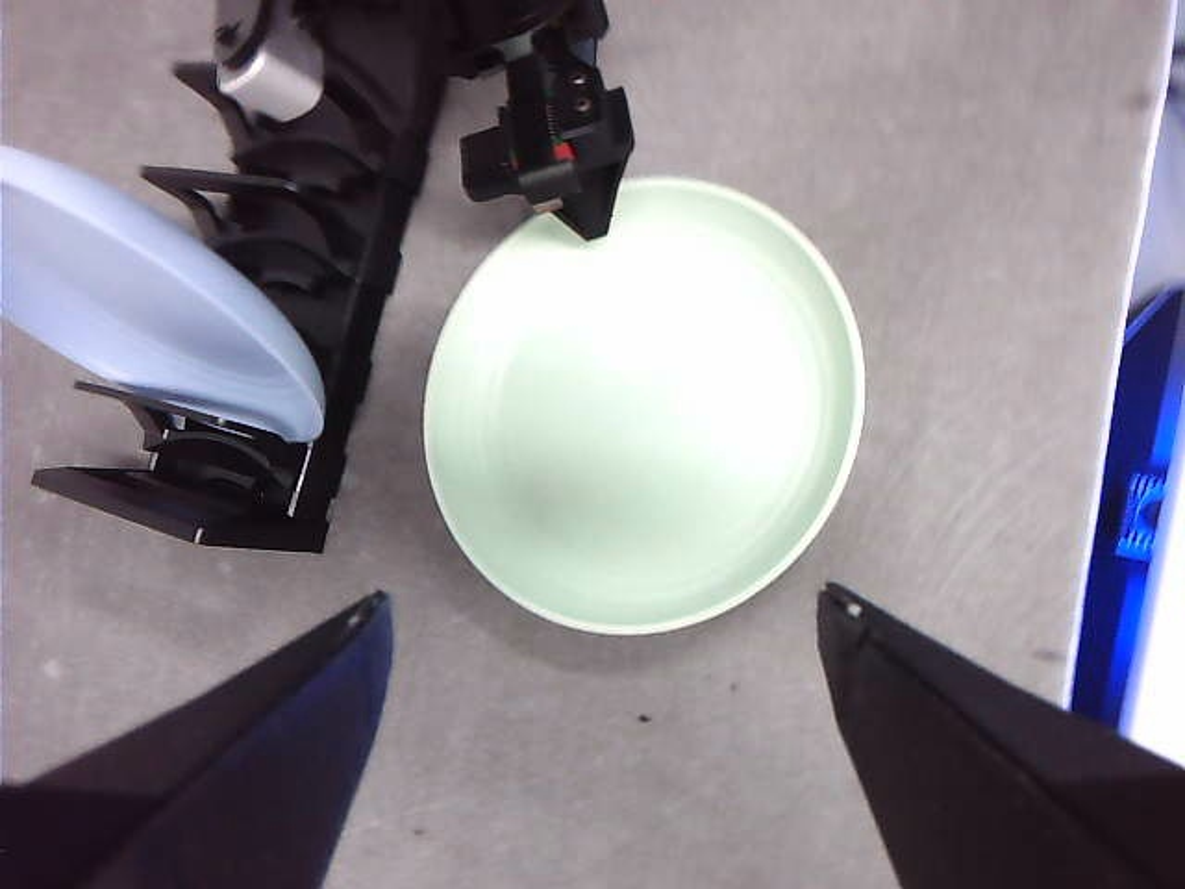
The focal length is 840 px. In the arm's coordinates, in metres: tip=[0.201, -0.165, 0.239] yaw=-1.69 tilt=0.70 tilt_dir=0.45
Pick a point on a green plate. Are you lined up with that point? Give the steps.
Green plate: at (643, 402)
Where the gripper would land, going straight down: (849, 624)
Gap right in the picture ~ -0.082 m
Gap up in the picture ~ 0.100 m
Picture right, in the arm's axes = (cos(yaw), sin(yaw)) = (cos(-1.69), sin(-1.69)) = (-0.119, -0.993)
Picture up, in the arm's axes = (-sin(yaw), cos(yaw)) = (0.993, -0.119)
Move = gap right * picture right + gap up * picture up = -0.082 * (-0.119, -0.993) + 0.100 * (0.993, -0.119) = (0.109, 0.070) m
Target = tip + move = (0.201, -0.165) + (0.109, 0.070) = (0.310, -0.095) m
Distance to move = sqrt(0.109**2 + 0.070**2) = 0.130 m
Lined up (within 0.02 m)? 0.130 >= 0.02, so no
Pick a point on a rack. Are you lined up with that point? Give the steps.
Rack: at (343, 280)
Where the gripper would land, going straight down: (849, 624)
Gap right in the picture ~ -0.237 m
Gap up in the picture ~ 0.177 m
Picture right, in the arm's axes = (cos(yaw), sin(yaw)) = (cos(-1.69), sin(-1.69)) = (-0.119, -0.993)
Picture up, in the arm's axes = (-sin(yaw), cos(yaw)) = (0.993, -0.119)
Move = gap right * picture right + gap up * picture up = -0.237 * (-0.119, -0.993) + 0.177 * (0.993, -0.119) = (0.204, 0.214) m
Target = tip + move = (0.201, -0.165) + (0.204, 0.214) = (0.405, 0.049) m
Distance to move = sqrt(0.204**2 + 0.214**2) = 0.296 m
Lined up (within 0.02 m)? 0.296 >= 0.02, so no
